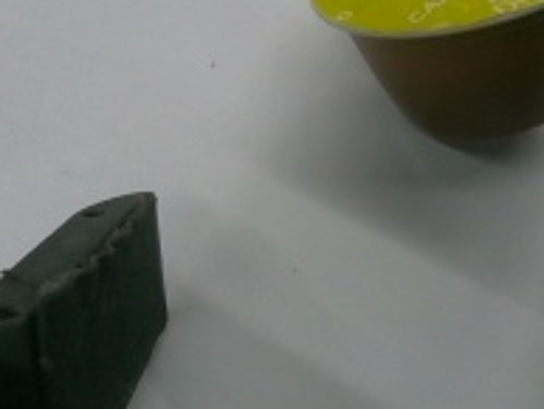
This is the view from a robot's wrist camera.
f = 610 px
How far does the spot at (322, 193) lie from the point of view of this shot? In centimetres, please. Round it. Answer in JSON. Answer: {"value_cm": 11}
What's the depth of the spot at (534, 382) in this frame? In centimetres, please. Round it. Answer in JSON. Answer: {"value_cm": 10}
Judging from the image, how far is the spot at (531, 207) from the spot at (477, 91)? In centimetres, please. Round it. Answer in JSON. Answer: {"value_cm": 3}
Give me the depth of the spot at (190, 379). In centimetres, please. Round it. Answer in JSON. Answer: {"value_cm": 10}
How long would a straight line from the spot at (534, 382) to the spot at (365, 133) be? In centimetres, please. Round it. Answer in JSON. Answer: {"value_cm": 5}
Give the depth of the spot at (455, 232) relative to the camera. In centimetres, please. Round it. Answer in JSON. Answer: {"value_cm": 11}
